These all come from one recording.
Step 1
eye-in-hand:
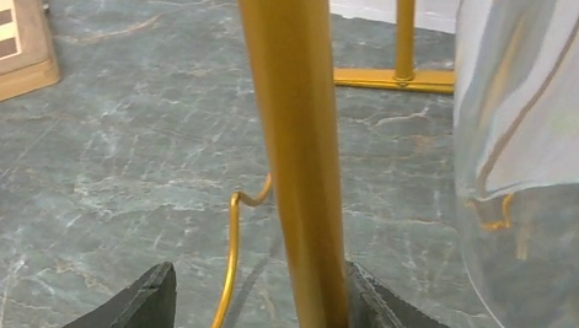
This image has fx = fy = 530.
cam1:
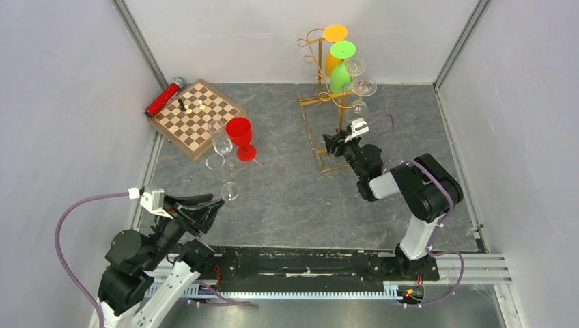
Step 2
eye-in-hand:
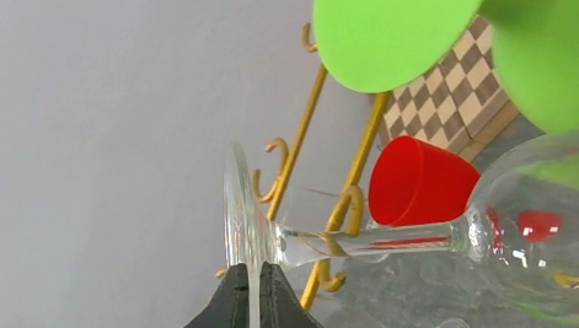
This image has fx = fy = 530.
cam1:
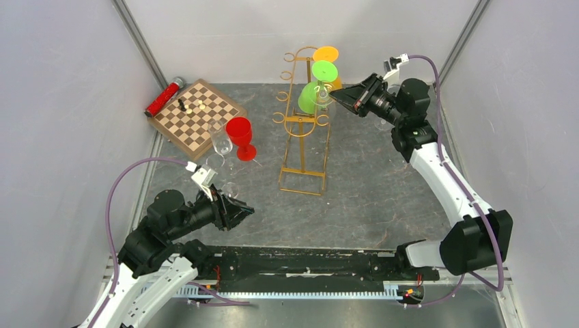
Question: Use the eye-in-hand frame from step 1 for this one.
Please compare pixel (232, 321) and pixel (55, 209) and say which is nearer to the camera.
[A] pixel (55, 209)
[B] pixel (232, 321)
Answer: [B]

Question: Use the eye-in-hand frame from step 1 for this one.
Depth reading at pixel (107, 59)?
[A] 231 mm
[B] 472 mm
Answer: [B]

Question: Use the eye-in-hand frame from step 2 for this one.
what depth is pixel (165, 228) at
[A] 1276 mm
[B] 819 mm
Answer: [B]

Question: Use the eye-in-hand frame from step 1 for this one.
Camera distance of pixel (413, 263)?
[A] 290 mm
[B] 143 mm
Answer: [A]

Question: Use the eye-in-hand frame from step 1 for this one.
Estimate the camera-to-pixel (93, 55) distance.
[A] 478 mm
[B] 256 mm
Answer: [A]

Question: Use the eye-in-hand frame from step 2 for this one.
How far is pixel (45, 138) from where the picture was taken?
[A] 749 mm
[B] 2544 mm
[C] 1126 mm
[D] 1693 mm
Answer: [A]

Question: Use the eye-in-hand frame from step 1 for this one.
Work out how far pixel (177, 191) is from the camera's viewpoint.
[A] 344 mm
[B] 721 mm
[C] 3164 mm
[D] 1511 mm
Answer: [A]

